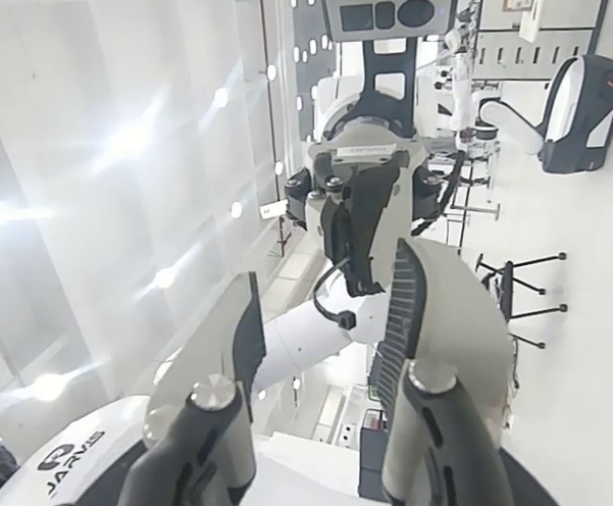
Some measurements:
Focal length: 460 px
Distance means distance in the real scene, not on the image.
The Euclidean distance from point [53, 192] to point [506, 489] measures 4.84 meters.
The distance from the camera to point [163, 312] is 6.19 meters.
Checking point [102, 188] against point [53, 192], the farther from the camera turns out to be point [102, 188].
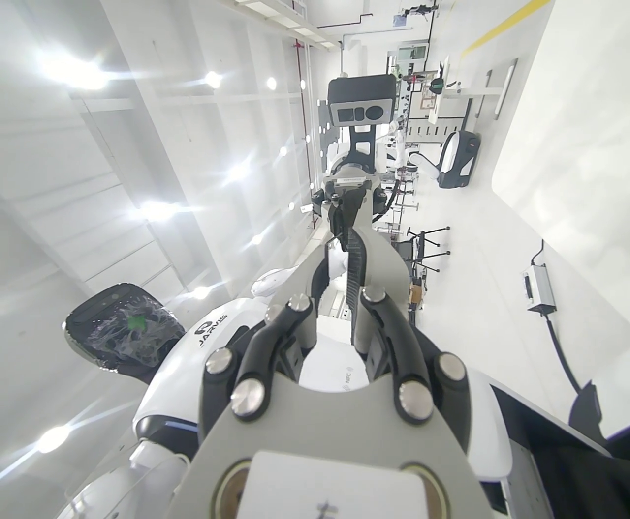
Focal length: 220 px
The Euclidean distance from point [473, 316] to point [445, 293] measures 1.06 meters.
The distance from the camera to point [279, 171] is 6.50 meters.
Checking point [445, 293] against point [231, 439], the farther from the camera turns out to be point [445, 293].
